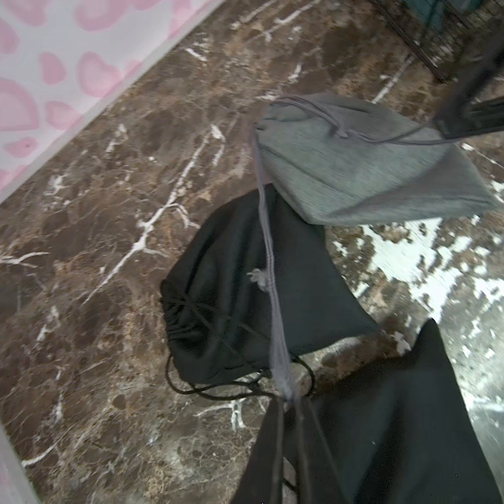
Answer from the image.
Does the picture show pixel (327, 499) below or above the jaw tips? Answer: below
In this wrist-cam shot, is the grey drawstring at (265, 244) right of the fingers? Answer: no
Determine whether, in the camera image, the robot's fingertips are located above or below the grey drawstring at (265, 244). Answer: below
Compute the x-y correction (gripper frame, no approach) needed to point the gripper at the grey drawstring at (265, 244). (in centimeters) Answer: 2.2 centimeters to the left / 2.9 centimeters down
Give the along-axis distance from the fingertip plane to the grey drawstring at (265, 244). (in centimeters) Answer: approximately 18.2 centimeters
